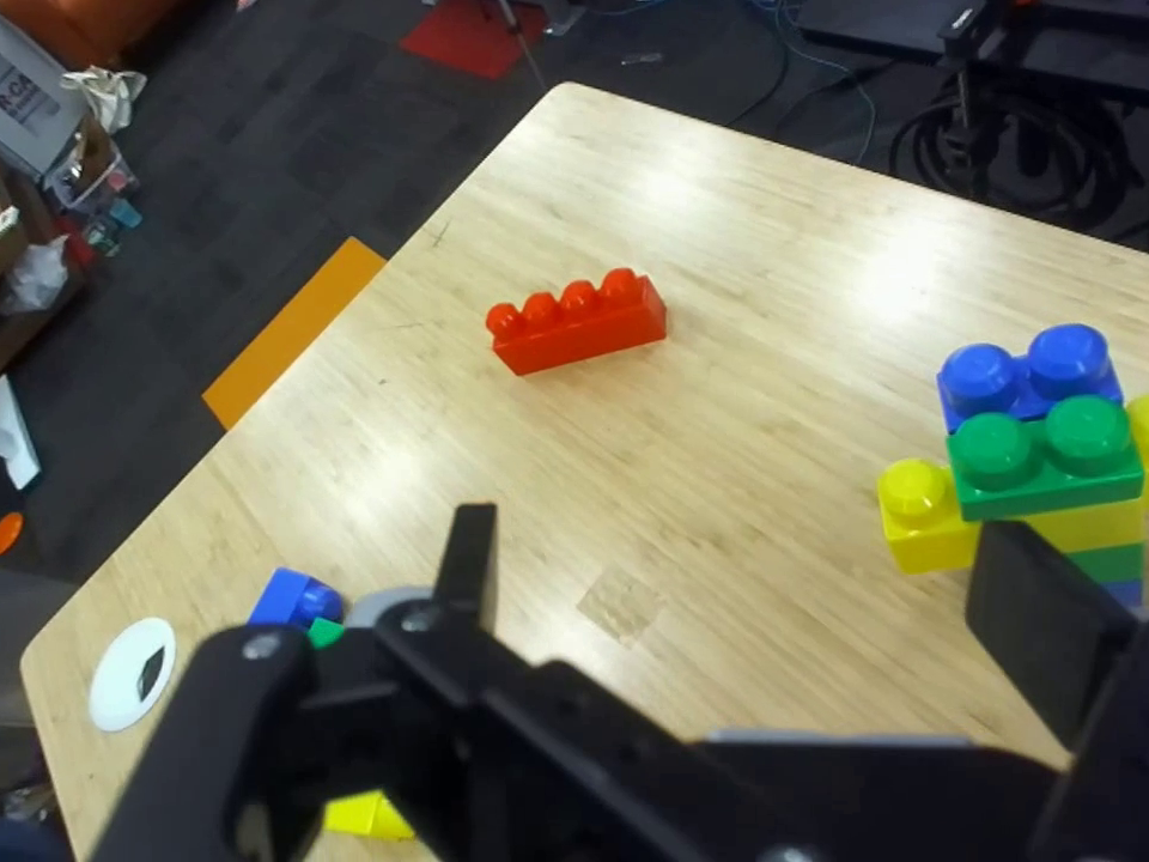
Please say whether the green block located at <1058, 462> is too wide for gripper fingers that open to 3 inches. Answer in JSON. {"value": false}
If the camera stays put, does the blue top block located at <990, 381> need to go right or left to end up horizontally centred? Answer in JSON. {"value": "left"}
Does the green block located at <1058, 462> have to shift right or left so it's in the horizontal middle of the photo? Answer in JSON. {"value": "left"}
